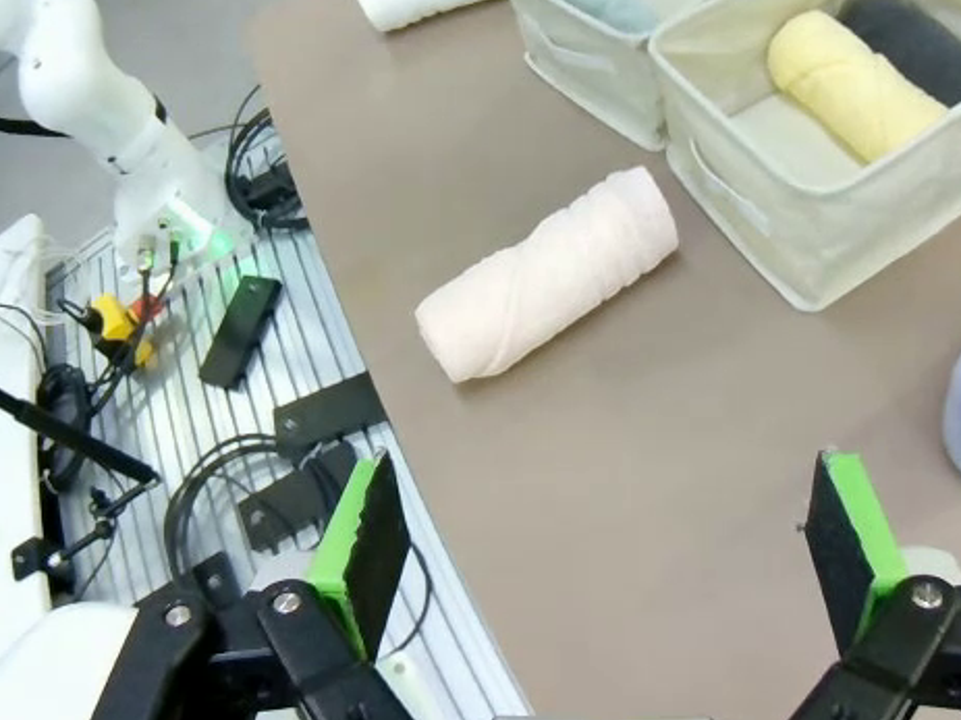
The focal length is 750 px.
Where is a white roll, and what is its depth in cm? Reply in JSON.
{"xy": [513, 301], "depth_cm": 56.5}
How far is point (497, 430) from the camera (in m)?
0.58
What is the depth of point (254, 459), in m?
0.77
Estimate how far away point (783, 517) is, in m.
0.50
